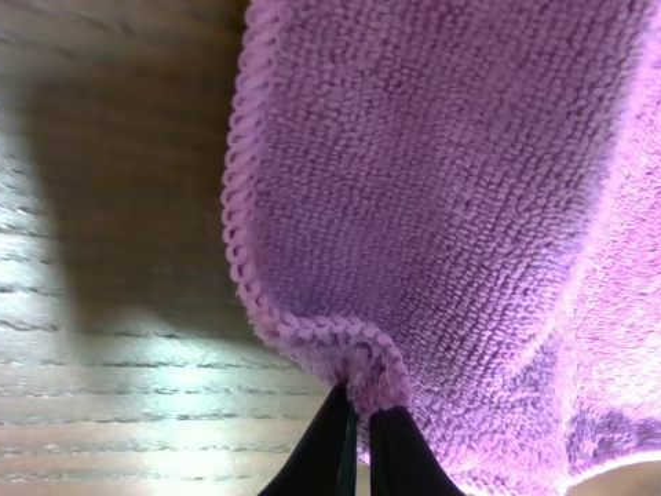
How far from the spot at (401, 383) is the spot at (160, 204)? Measure in millimeters. 57 mm
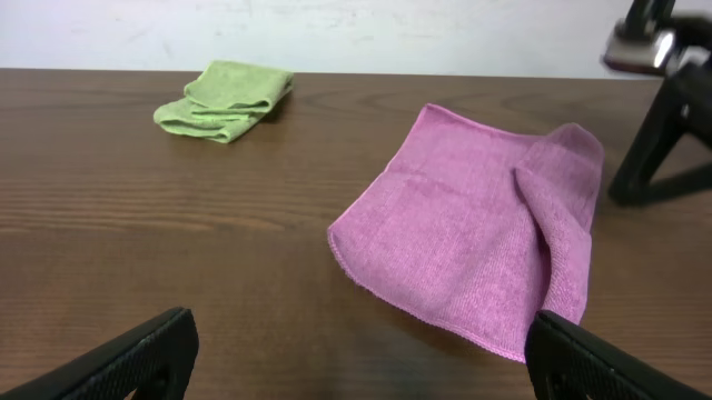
How far from the spot at (213, 105) is the spot at (289, 68)? Measure in millimeters. 210 mm
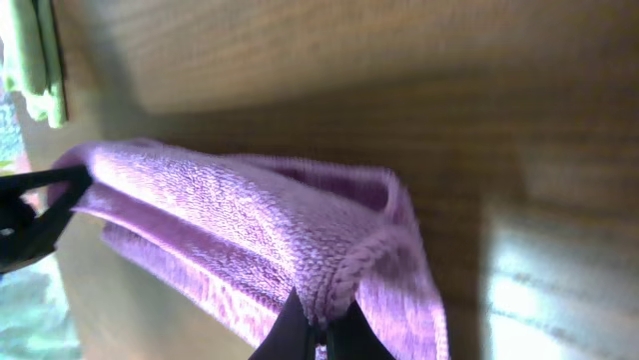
How far from the spot at (506, 284) is the spot at (563, 84)? Measure in millimeters. 60 mm
